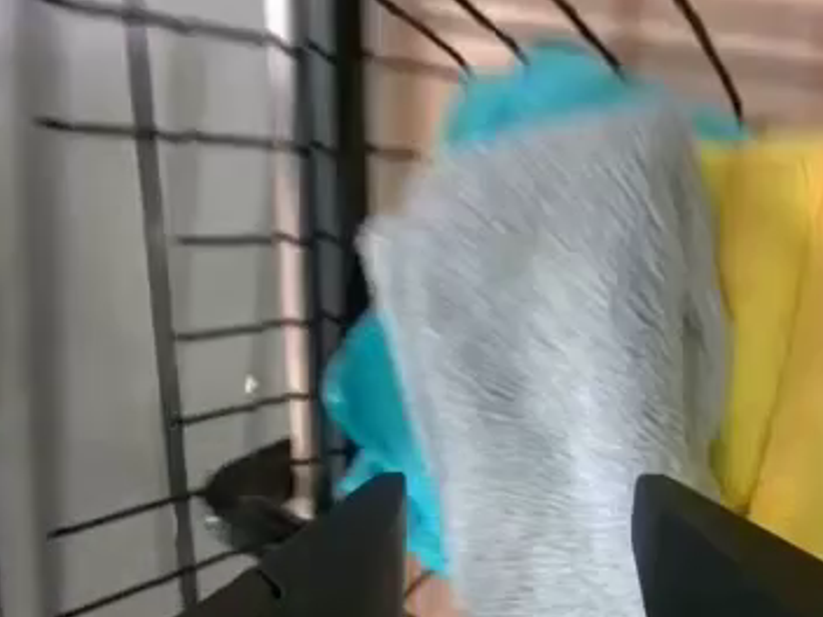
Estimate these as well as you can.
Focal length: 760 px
Should the gripper move to the right or to the left in order to pull away from the turquoise towel @ (389, 421)?
Answer: right
In the picture, would the turquoise towel @ (389, 421) be moved right or left to get to the grey towel @ (564, 398)?
Answer: right
